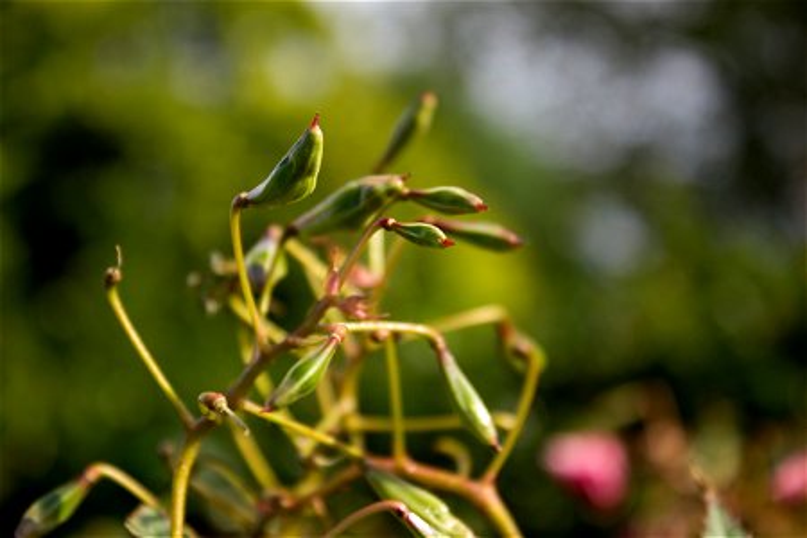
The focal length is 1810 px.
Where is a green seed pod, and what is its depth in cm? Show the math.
Position in the image: (350, 205)
Edge pixels: (295, 230), (402, 180)
Size in pixels = sqrt((402 - 295)**2 + (230 - 180)**2) = 118 px
Actual size ~ 2.2 cm
Distance from the camera = focal length * actual size / size in pixels = 1810 * 2.2 / 118 = 33.7 cm
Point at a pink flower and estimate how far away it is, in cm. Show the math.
Position in the image: (590, 467)
Edge pixels: (549, 442), (626, 488)
Size in pixels = sqrt((626 - 549)**2 + (488 - 442)**2) = 90 px
Actual size ~ 3.2 cm
Distance from the camera = focal length * actual size / size in pixels = 1810 * 3.2 / 90 = 64.4 cm
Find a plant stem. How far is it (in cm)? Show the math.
Position in the image: (422, 422)
Edge pixels: (347, 425), (513, 420)
Size in pixels = sqrt((513 - 347)**2 + (425 - 420)**2) = 166 px
Actual size ~ 3.6 cm
Distance from the camera = focal length * actual size / size in pixels = 1810 * 3.6 / 166 = 39.3 cm
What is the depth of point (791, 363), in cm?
88.3
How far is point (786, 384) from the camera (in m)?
0.866
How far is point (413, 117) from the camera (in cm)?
39.0
